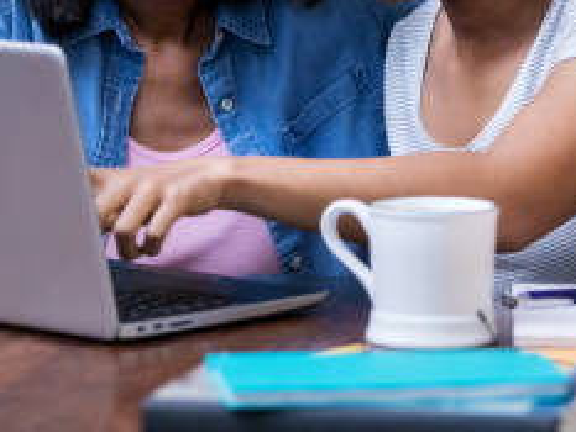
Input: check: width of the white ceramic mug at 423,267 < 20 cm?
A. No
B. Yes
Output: B.
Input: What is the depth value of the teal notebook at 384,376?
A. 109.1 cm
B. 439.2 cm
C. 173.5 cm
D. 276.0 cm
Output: C.
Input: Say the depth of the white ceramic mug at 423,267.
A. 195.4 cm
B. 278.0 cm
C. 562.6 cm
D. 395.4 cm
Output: A.
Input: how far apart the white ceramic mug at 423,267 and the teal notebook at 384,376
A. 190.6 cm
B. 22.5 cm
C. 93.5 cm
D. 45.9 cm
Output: B.
